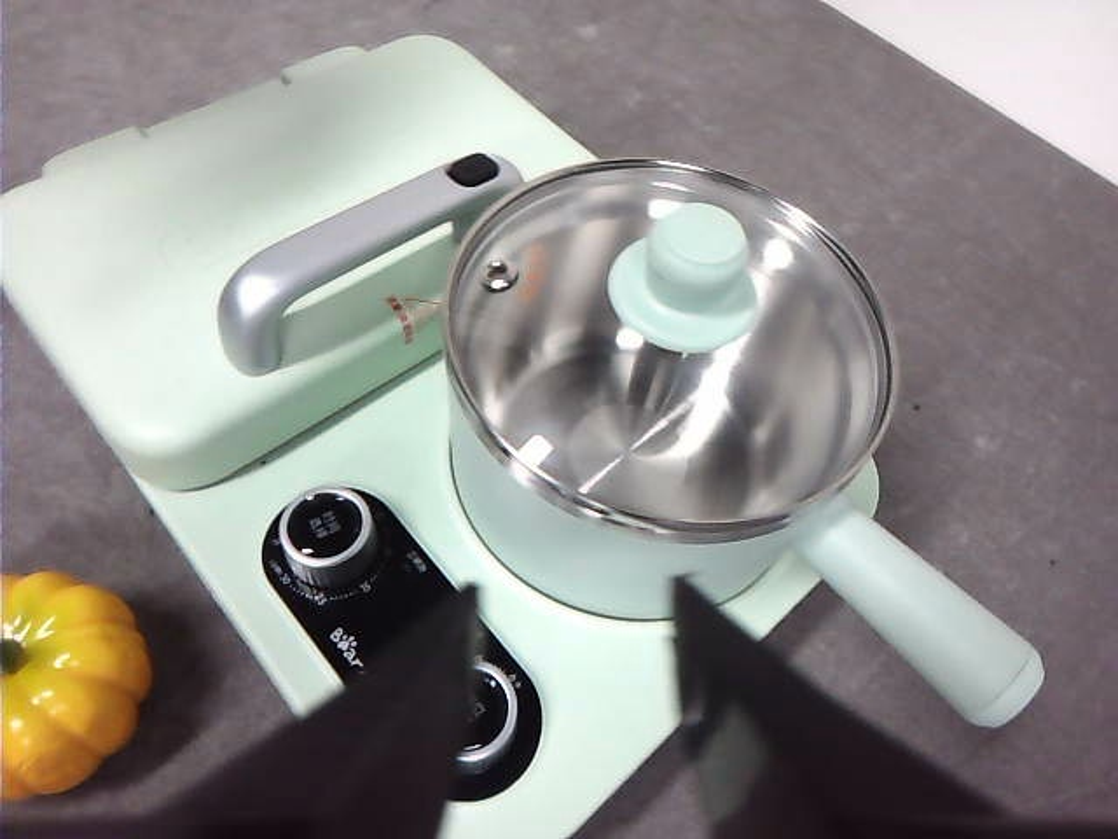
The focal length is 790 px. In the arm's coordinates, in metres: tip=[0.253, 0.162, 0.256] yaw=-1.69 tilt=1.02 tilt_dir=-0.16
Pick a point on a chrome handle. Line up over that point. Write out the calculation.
Chrome handle: at (334, 254)
Going straight down, the gripper lands at: (525, 826)
Offset right in the picture: about -0.083 m
Offset up in the picture: about 0.175 m
Picture right, in the arm's axes = (cos(yaw), sin(yaw)) = (cos(-1.69), sin(-1.69)) = (-0.119, -0.993)
Picture up, in the arm's axes = (-sin(yaw), cos(yaw)) = (0.993, -0.119)
Move = offset right * picture right + offset up * picture up = -0.083 * (-0.119, -0.993) + 0.175 * (0.993, -0.119) = (0.184, 0.062) m
New position = tip + move = (0.253, 0.162) + (0.184, 0.062) = (0.437, 0.224) m
Length of the move = sqrt(0.184^2 + 0.062^2) = 0.194 m
Lined up already (within 0.02 m)? 0.194 >= 0.02, so no
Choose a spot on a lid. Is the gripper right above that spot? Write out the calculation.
Lid: at (673, 341)
Going straight down, the gripper lands at: (525, 826)
Offset right in the picture: about 0.035 m
Offset up in the picture: about 0.116 m
Picture right, in the arm's axes = (cos(yaw), sin(yaw)) = (cos(-1.69), sin(-1.69)) = (-0.119, -0.993)
Picture up, in the arm's axes = (-sin(yaw), cos(yaw)) = (0.993, -0.119)
Move = offset right * picture right + offset up * picture up = 0.035 * (-0.119, -0.993) + 0.116 * (0.993, -0.119) = (0.111, -0.049) m
New position = tip + move = (0.253, 0.162) + (0.111, -0.049) = (0.364, 0.113) m
Length of the move = sqrt(0.111^2 + (-0.049)^2) = 0.121 m
Lined up (within 0.02 m)? 0.121 >= 0.02, so no
